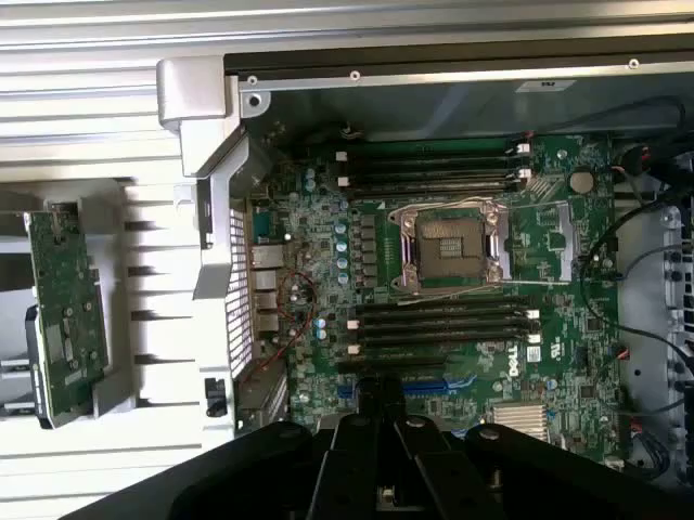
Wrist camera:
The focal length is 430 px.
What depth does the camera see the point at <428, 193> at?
Roughly 0.357 metres.
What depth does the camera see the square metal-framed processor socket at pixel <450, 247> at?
Roughly 0.358 metres.
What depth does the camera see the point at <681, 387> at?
Roughly 0.351 metres.
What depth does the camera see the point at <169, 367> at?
Roughly 0.379 metres.
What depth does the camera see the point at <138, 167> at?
Roughly 0.372 metres.
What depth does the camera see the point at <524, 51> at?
Roughly 0.207 metres.
